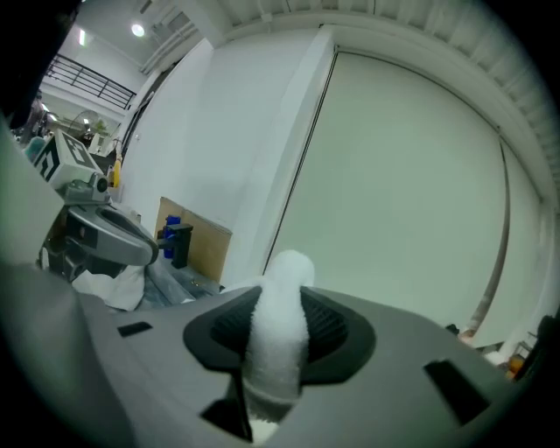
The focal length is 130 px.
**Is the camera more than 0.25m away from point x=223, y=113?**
Yes.

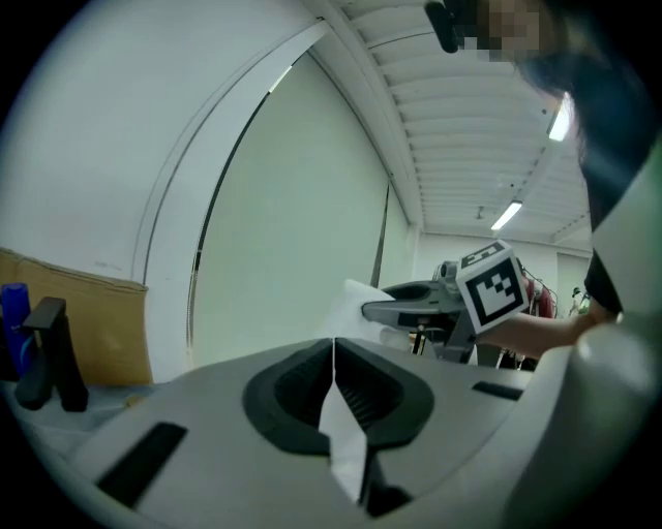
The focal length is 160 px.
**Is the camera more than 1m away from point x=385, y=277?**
Yes.

